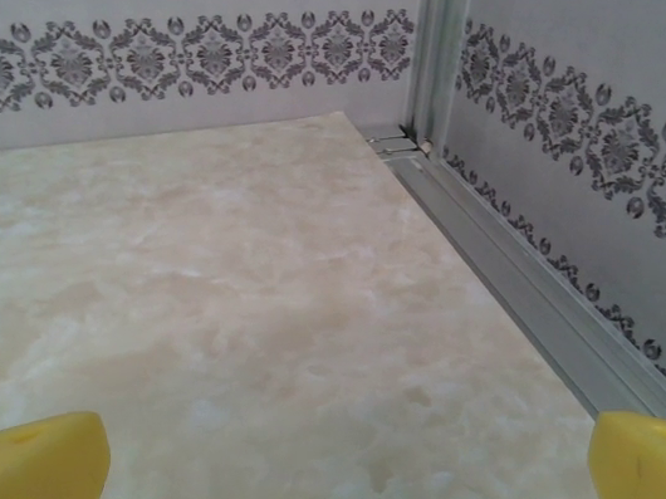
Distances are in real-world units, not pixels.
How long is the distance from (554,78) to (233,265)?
29.5 centimetres

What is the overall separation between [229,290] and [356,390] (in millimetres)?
113

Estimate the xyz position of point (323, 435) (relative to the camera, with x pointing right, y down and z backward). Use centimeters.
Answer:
(-0.4, 9.0, -23.9)

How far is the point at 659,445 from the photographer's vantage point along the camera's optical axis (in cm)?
7.3

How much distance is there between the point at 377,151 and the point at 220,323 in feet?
1.06

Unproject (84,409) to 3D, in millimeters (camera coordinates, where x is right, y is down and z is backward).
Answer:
(-128, 82, -257)

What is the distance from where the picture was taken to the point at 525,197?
1.476 ft

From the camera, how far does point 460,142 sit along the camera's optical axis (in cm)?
54.4

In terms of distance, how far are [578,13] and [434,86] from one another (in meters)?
0.20

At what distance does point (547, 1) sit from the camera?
0.39 m

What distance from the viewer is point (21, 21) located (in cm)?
42.0

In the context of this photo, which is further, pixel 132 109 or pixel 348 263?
pixel 132 109

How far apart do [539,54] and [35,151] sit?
46.2cm

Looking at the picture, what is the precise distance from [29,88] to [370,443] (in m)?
0.43

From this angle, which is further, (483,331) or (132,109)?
(132,109)

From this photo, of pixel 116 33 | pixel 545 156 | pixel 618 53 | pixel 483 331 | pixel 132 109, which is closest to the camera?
pixel 483 331

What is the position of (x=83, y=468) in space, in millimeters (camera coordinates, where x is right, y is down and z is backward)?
(-43, 38, -87)

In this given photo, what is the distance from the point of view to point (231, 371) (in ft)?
0.89

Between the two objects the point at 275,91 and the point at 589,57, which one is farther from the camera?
the point at 275,91

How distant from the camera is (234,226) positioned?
1.265 ft

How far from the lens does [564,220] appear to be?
40.6 cm

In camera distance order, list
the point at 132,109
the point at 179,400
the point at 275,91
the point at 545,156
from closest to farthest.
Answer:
the point at 179,400, the point at 545,156, the point at 132,109, the point at 275,91

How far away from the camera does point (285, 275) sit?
0.34 m
